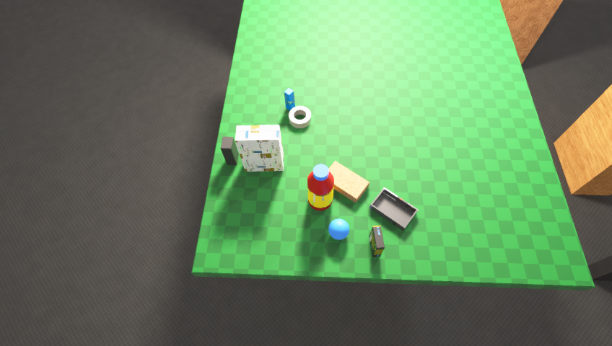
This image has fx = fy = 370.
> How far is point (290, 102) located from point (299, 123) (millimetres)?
61
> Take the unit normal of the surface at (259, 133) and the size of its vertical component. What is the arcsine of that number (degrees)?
90
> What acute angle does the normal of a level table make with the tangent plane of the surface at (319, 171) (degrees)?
89
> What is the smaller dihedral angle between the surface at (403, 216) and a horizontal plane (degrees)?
0
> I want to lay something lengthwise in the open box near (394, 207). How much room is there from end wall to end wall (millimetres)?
80
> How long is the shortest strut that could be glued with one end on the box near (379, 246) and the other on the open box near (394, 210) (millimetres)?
44
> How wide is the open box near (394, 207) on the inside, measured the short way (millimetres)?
48
